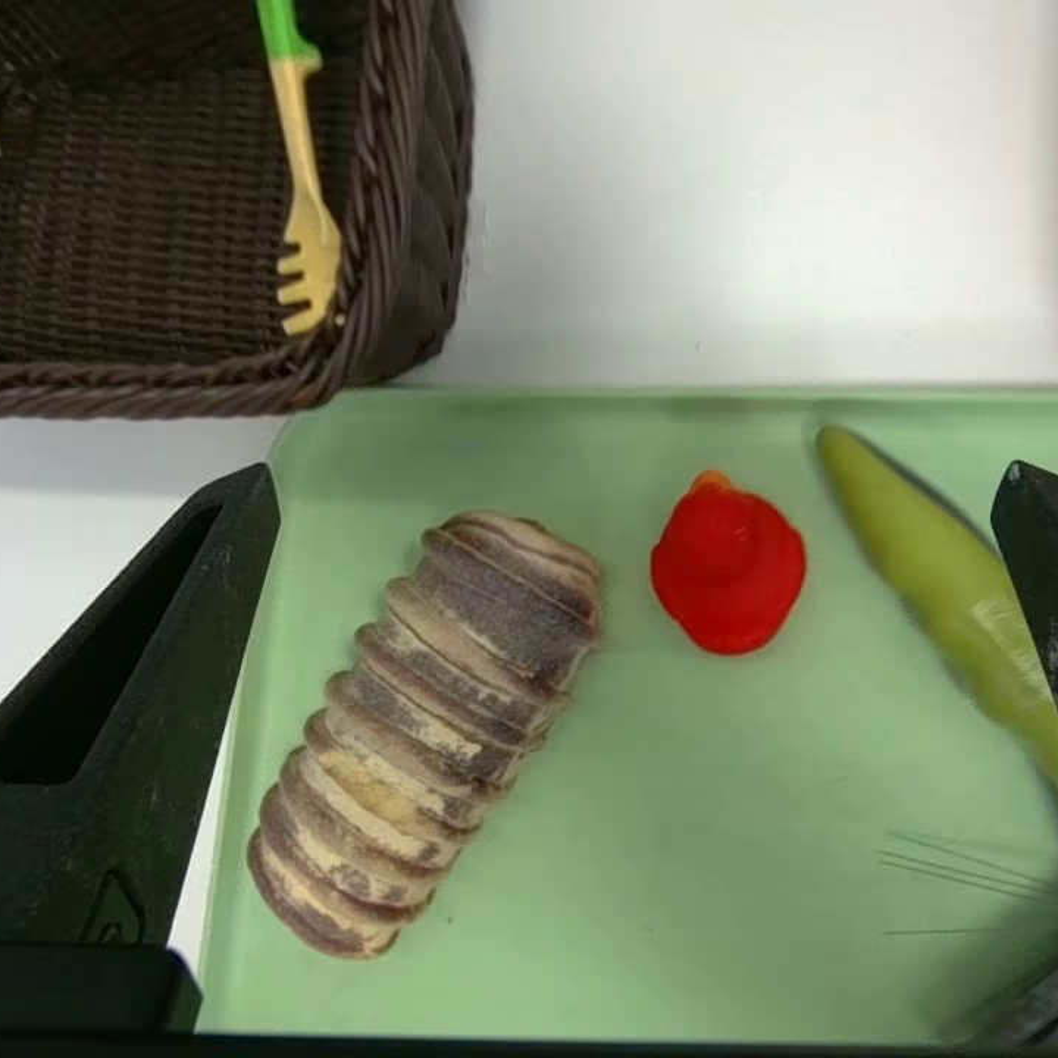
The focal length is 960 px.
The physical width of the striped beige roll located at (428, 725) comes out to 7 cm.
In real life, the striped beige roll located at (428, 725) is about 15 cm long.
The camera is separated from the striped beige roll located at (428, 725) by 29 cm.
